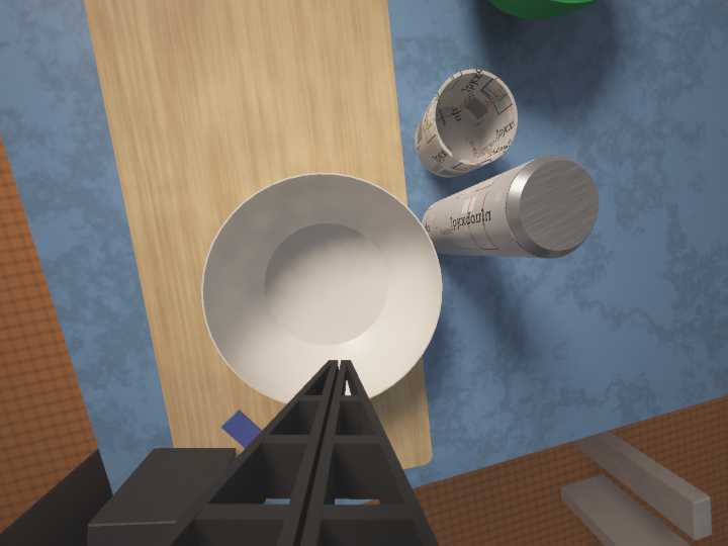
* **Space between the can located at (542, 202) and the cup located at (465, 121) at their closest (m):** 0.018
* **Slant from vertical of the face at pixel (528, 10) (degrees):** 26
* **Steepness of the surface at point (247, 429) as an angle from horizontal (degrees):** 1
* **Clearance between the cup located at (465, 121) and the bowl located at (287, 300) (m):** 0.055
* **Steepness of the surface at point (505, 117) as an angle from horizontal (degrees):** 88
